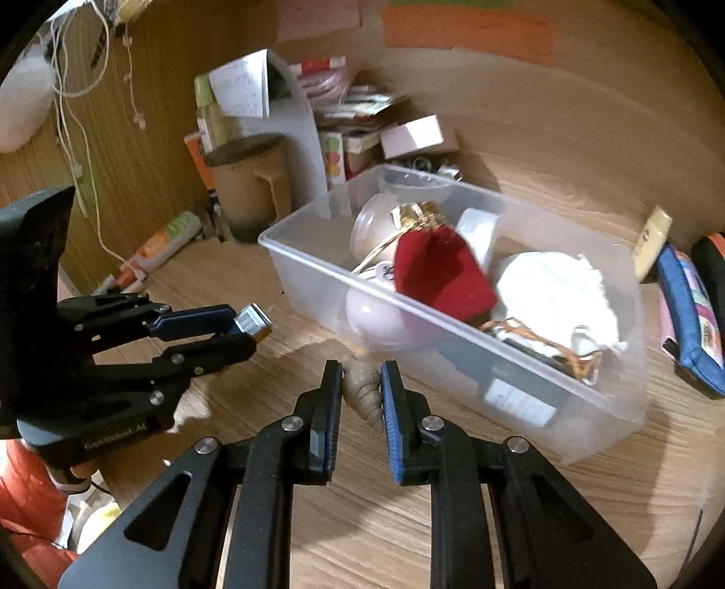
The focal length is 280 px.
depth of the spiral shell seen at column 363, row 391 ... 112 mm
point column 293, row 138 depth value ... 273 mm
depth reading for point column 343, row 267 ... 268 mm
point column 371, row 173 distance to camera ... 257 mm
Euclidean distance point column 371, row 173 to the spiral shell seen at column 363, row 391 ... 219 mm
